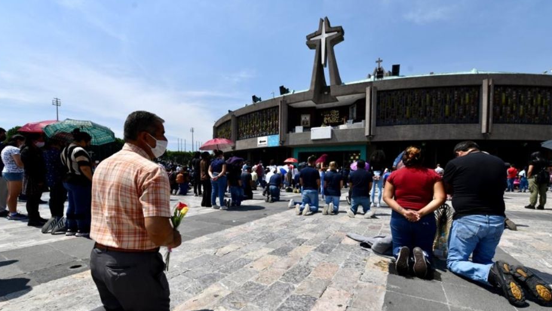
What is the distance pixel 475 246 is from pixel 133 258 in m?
3.46

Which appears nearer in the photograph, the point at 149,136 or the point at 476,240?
the point at 149,136

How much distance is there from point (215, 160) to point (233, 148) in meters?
26.1

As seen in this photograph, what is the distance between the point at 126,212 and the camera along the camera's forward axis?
5.00 ft

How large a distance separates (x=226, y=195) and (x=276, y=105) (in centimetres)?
1877

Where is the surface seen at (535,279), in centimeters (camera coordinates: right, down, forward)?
(247, 117, 252)

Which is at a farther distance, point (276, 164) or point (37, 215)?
point (276, 164)

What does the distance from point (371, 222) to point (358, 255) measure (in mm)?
2747

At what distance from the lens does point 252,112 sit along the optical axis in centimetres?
3119

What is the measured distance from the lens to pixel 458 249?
10.1 ft

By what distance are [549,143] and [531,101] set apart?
1552 centimetres

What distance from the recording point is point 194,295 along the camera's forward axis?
2.70 m

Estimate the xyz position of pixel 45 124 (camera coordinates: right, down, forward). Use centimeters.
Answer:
(-628, -85, 729)

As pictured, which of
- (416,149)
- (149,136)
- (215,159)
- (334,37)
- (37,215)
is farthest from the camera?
(334,37)

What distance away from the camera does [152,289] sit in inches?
60.0

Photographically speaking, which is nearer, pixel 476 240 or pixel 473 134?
pixel 476 240

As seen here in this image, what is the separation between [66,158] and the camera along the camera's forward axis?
4445 mm

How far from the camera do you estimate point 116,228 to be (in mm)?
1536

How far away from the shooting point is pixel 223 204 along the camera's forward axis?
8.26m

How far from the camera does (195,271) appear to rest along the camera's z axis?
3.32 metres

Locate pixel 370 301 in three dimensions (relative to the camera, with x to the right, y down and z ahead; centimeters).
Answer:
(91, 141, 258)

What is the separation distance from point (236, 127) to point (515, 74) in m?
27.3

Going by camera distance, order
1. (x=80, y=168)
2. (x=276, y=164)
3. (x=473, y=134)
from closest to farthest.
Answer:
(x=80, y=168) < (x=473, y=134) < (x=276, y=164)
